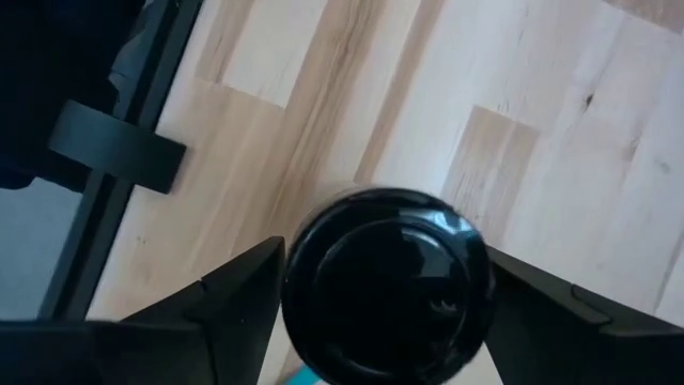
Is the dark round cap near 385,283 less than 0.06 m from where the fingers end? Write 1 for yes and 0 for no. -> 1
